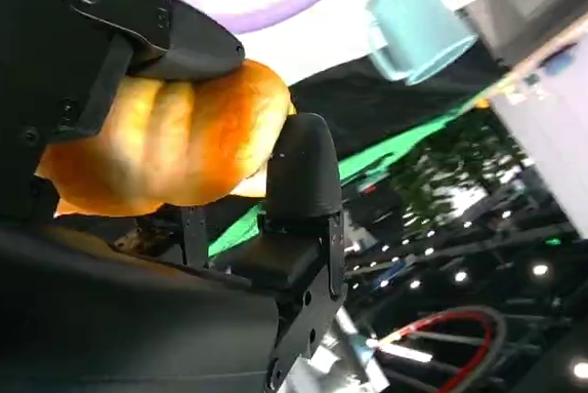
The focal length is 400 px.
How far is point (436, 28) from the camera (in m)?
0.388
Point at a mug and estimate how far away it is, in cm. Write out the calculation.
Position in the image: (424, 35)
Edges: (374, 64), (442, 1)
Span in pixels = sqrt((442 - 374)^2 + (64 - 1)^2) = 93 px
True span: about 8.9 cm
Distance from the camera = focal length * true span / span in pixels = 400 * 8.9 / 93 = 38.3 cm
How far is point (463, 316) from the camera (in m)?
4.415
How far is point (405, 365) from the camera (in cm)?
458.3
